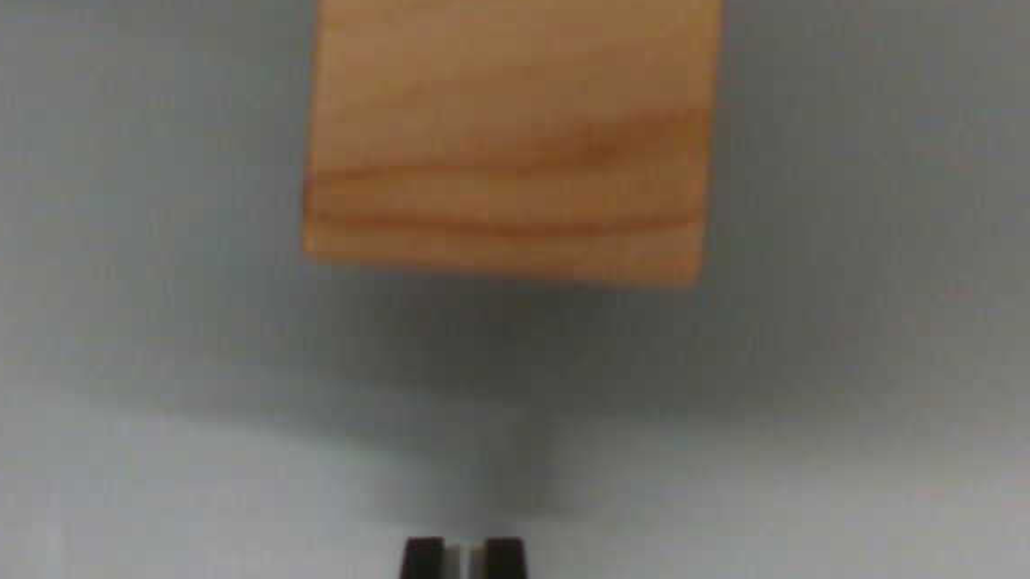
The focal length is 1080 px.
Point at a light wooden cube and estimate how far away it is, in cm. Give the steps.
Location: (521, 16)
Endpoints: (315, 53), (713, 86)
Span in pixels = sqrt((713 - 315)^2 + (86 - 53)^2) = 399 px
True span ≈ 4.3 cm
Distance = focal length * true span / span in pixels = 1080 * 4.3 / 399 = 11.6 cm
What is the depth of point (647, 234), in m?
0.12
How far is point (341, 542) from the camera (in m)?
0.16
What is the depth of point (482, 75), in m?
0.12
